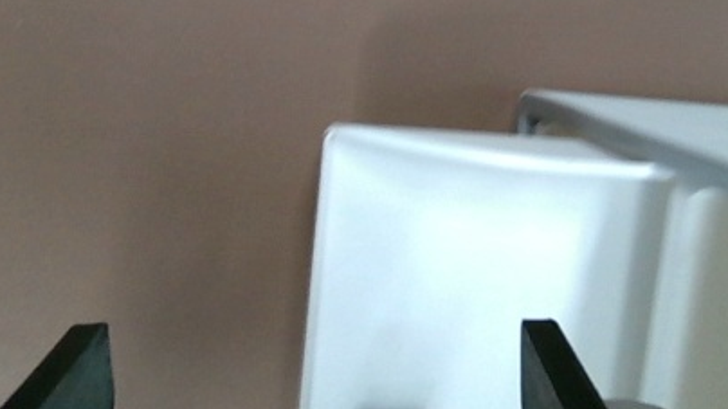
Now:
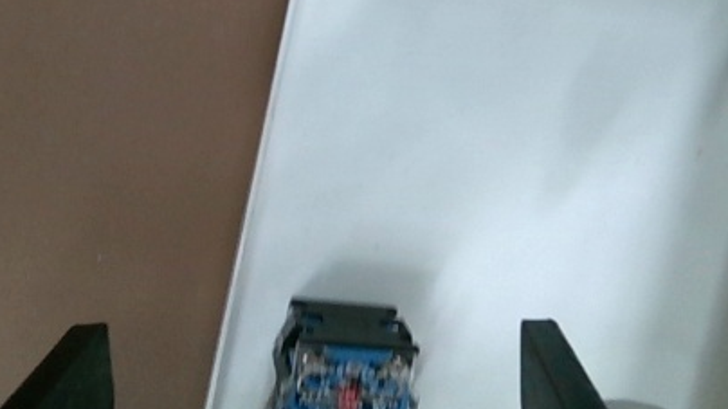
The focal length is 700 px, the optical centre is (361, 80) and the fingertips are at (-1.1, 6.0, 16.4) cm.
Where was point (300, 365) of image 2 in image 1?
out of view
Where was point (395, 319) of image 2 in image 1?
out of view
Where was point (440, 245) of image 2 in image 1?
[426, 390]
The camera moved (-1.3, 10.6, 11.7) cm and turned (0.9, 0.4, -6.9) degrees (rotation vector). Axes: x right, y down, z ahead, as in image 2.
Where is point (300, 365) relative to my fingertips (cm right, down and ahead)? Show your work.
Same point in image 1: out of view, so can't triangulate
Estimated depth ≈ 17.1 cm
Right of the camera = (x − centre x) × depth / focal length = (300 − 361) × 17.1 / 700 = -1.5 cm
Down from the camera = (y − centre y) × depth / focal length = (365 − 80) × 17.1 / 700 = 7.0 cm
From the fingertips = (right, down, depth) − fingertips = (-1.5, 7.0, 17.1) − (-1.1, 6.0, 16.4) = (-0.4, 1.0, 0.7) cm
If I closed now, would that point be between the fingertips? maybe
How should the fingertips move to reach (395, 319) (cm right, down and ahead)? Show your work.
Same point in image 1: out of view, so can't triangulate
Estimated depth ≈ 19.3 cm
Right of the camera = (x − centre x) × depth / focal length = (395 − 361) × 19.3 / 700 = 0.9 cm
Down from the camera = (y − centre y) × depth / focal length = (319 − 80) × 19.3 / 700 = 6.6 cm
From the fingertips = (right, down, depth) − fingertips = (0.9, 6.6, 19.3) − (-1.1, 6.0, 16.4) = (2.0, 0.6, 2.9) cm
If I closed now, would that point be between the fingertips? no
